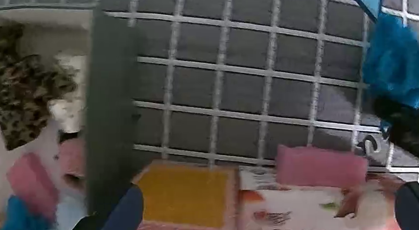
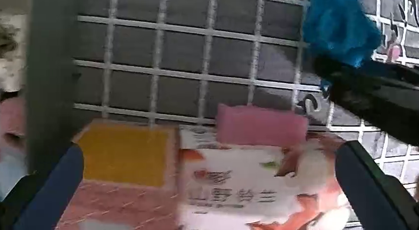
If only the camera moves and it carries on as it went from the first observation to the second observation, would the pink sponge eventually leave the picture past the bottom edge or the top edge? the top edge
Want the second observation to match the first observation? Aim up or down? up
